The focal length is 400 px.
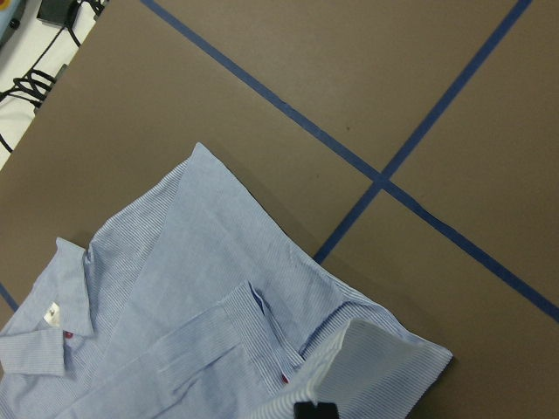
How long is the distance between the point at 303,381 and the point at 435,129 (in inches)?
10.64

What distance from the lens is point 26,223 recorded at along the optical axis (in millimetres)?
509

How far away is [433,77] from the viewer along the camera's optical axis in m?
0.376

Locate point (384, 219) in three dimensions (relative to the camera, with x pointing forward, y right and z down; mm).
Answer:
(377, 97, 11)

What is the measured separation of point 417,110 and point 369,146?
2.11 inches

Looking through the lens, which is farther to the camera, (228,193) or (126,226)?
(126,226)

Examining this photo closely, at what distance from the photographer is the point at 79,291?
46.4 centimetres

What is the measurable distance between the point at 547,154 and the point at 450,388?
21.7cm

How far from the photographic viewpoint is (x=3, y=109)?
2.230ft

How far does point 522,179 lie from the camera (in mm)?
346

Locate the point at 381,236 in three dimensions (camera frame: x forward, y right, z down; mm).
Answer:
(377, 94, 26)

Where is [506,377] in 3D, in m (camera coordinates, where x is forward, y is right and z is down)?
(0.336, 0.188, 0.141)

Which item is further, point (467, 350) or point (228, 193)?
point (228, 193)

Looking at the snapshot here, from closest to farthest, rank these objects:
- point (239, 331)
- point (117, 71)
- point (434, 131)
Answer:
point (434, 131) < point (239, 331) < point (117, 71)

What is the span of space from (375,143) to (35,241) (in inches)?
16.73

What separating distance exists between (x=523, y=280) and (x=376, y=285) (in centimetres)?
12.1

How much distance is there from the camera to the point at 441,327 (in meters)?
0.354

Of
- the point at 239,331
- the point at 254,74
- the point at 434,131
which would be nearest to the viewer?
the point at 434,131

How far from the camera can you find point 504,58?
359mm

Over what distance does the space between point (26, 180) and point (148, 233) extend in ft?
0.651

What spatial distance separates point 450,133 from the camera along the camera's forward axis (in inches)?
14.46

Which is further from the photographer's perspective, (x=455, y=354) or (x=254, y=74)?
(x=254, y=74)

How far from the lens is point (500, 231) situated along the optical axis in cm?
34.7
